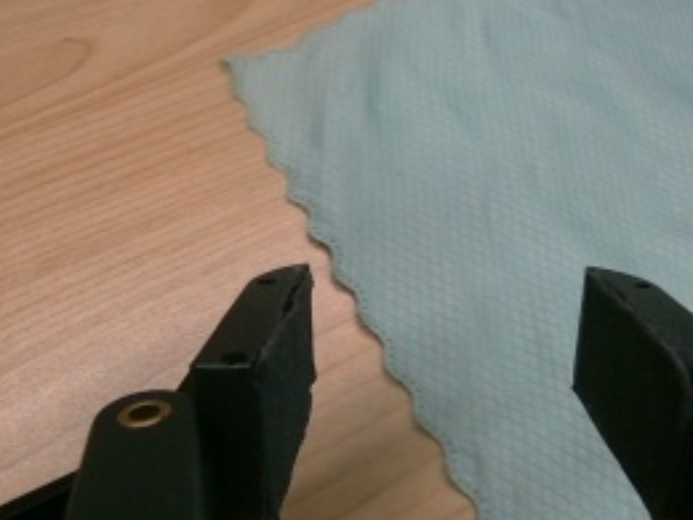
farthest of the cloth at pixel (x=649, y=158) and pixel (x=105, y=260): The cloth at pixel (x=649, y=158).
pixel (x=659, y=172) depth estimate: 17.4 centimeters.
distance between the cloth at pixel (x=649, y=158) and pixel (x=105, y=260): 16.0 centimeters.
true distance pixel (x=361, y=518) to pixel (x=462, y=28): 15.6 centimeters.
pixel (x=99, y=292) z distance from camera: 13.9 centimeters.
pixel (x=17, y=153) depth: 15.4 centimeters.
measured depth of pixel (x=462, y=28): 19.5 centimeters.
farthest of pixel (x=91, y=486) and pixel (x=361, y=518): Pixel (x=361, y=518).
